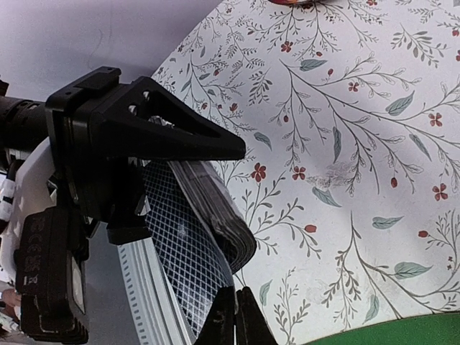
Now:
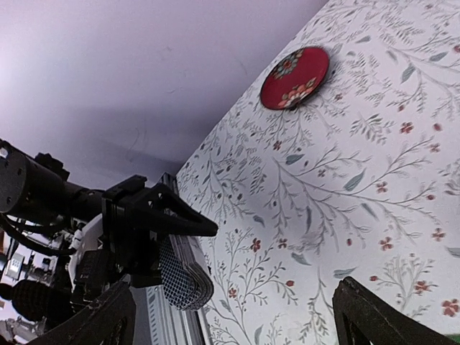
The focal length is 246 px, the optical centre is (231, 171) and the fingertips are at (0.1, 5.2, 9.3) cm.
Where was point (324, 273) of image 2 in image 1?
[359, 220]
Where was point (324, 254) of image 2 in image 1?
[359, 194]
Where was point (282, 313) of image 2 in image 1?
[298, 268]
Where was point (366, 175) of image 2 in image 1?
[415, 99]
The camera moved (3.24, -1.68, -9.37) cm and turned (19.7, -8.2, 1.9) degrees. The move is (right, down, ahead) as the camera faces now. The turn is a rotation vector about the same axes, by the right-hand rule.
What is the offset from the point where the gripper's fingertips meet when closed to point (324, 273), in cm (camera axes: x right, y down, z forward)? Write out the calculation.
In image 1: (359, 220)
Lens distortion: noticeable, but triangulation still works here
Corrected for the turn = (359, 220) rotated by (-19.7, 8.2, -1.9) degrees = (436, 323)
Shift in x = 436 − 324 = 112 px
Pixels from centre = 436 − 231 = 205 px
Depth = (focal length × move right − pixels from centre × move ahead) ÷ shift = (246 × 3.24 − 205 × (-9.37)) ÷ 112 = (797.04 − (-1920.85)) ÷ 112 = 2717.89 ÷ 112 = 24.3 cm
Right of the camera ≈ 10.3 cm
Down from the camera ≈ 11.4 cm
From the fingertips = (right, down, depth) − fingertips = (10.3, 11.4, 24.3) − (0.1, 5.2, 9.3) = (10.2, 6.2, 15.0) cm
Between the fingers? no
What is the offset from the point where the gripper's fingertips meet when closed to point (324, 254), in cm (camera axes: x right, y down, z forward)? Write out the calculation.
In image 1: (359, 194)
Lens distortion: noticeable, but triangulation still works here
Corrected for the turn = (359, 194) rotated by (-19.7, 8.2, -1.9) degrees = (427, 287)
Shift in x = 427 − 324 = 103 px
Pixels from centre = 427 − 231 = 196 px
Depth = (focal length × move right − pixels from centre × move ahead) ÷ shift = (246 × 3.24 − 196 × (-9.37)) ÷ 103 = (797.04 − (-1836.52)) ÷ 103 = 2633.56 ÷ 103 = 25.6 cm
Right of the camera ≈ 10.6 cm
Down from the camera ≈ 9.5 cm
From the fingertips = (right, down, depth) − fingertips = (10.6, 9.5, 25.6) − (0.1, 5.2, 9.3) = (10.5, 4.3, 16.3) cm
Between the fingers? no
